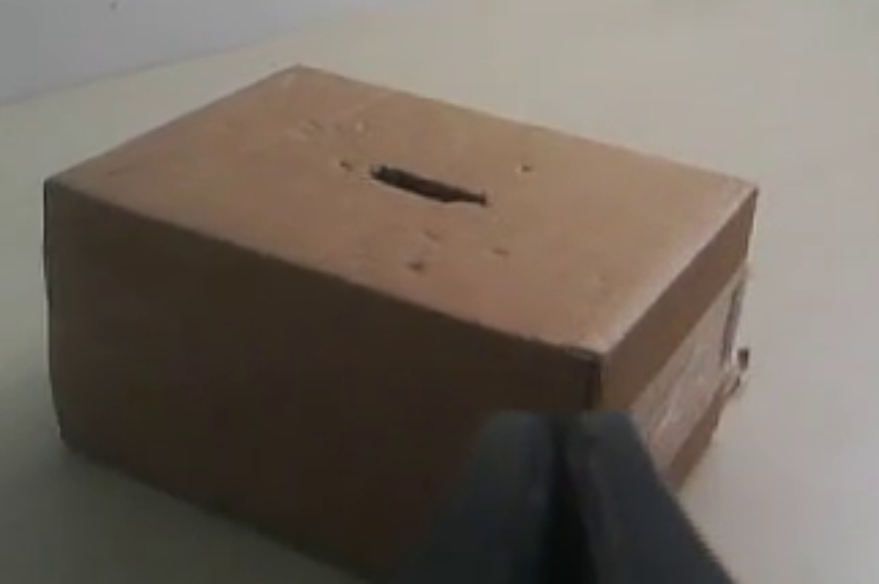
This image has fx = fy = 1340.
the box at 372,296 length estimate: 23.1 centimetres
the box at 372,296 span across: 16.4 centimetres
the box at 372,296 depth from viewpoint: 37.2 centimetres
